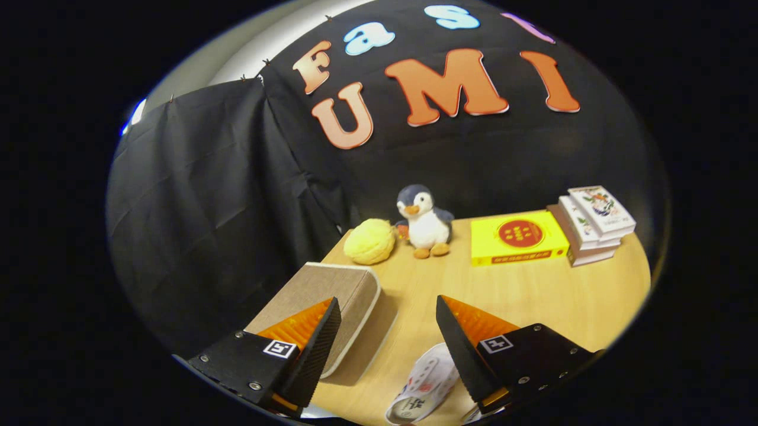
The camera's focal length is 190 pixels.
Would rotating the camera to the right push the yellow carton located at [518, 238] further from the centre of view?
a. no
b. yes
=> a.
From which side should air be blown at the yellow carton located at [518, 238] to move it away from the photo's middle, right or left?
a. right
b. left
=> b.
